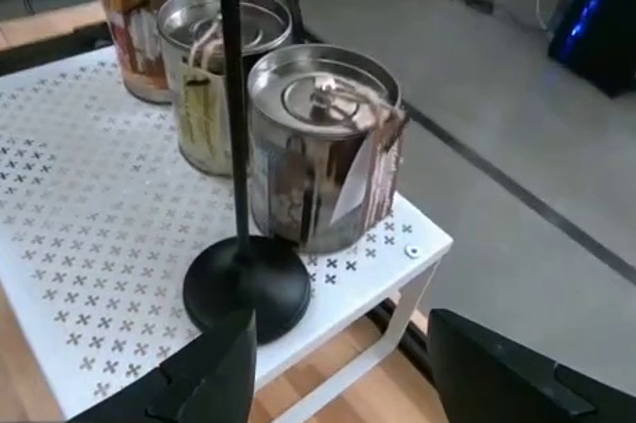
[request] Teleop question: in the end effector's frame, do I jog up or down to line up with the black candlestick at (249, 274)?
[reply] down
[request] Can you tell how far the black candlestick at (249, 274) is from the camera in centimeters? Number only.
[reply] 23
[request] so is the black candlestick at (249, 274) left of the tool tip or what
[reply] yes
